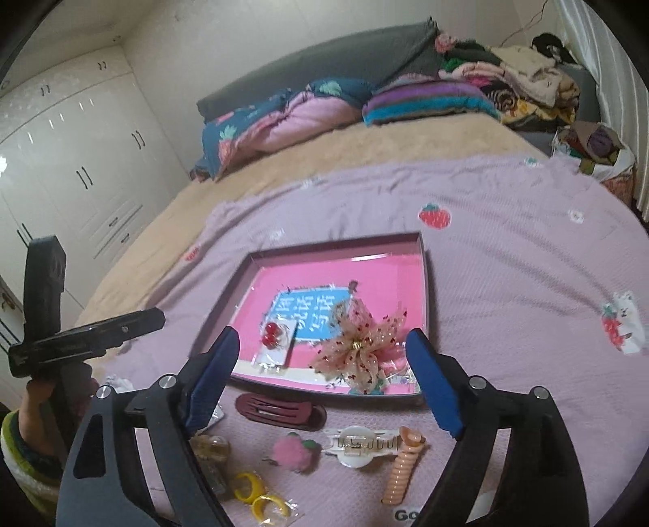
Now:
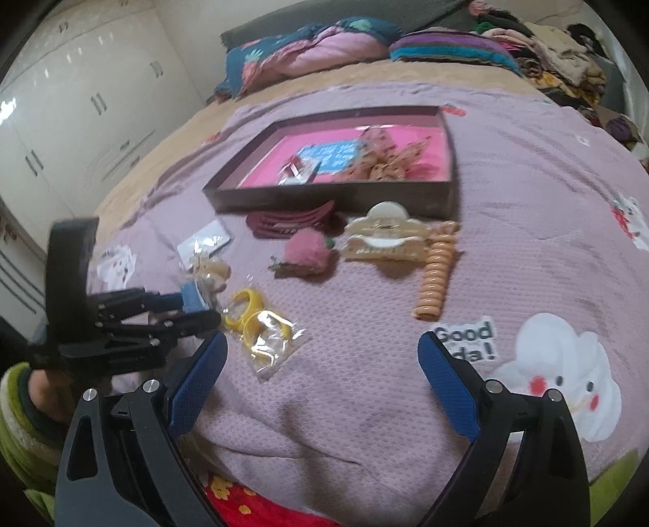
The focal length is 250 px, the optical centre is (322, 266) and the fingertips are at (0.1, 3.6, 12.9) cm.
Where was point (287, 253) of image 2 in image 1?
[276, 456]
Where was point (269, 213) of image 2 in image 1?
[254, 395]
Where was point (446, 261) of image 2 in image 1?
[411, 462]
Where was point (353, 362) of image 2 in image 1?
out of view
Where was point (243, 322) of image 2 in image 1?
[251, 501]
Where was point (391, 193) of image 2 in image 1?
[364, 399]
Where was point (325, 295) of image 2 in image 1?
[311, 484]
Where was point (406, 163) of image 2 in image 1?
[381, 348]
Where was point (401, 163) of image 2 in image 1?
[376, 350]
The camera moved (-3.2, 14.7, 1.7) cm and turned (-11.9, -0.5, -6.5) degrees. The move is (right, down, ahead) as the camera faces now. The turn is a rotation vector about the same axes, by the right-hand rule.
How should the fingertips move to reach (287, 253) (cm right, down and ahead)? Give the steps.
Same point in image 1: (276, 456)
Lens distortion: too large to triangulate
Depth ≈ 20.6 cm
Right of the camera = (x − centre x) × depth / focal length = (287 − 322) × 20.6 / 250 = -2.9 cm
Down from the camera = (y − centre y) × depth / focal length = (253 − 266) × 20.6 / 250 = -1.1 cm
Offset = (right, down, depth) − fingertips = (-2.9, -1.1, 20.6) − (0.1, 3.6, 12.9) = (-3.0, -4.7, 7.7) cm
If I closed now, would that point be between the fingertips? no
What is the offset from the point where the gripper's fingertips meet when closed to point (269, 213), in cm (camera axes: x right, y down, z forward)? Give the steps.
Same point in image 1: (254, 395)
Lens distortion: too large to triangulate
Depth ≈ 27.2 cm
Right of the camera ≈ -6.0 cm
Down from the camera ≈ -6.0 cm
Offset = (right, down, depth) − fingertips = (-6.0, -6.0, 27.2) − (0.1, 3.6, 12.9) = (-6.1, -9.6, 14.3) cm
If I closed now, would that point be between the fingertips? no
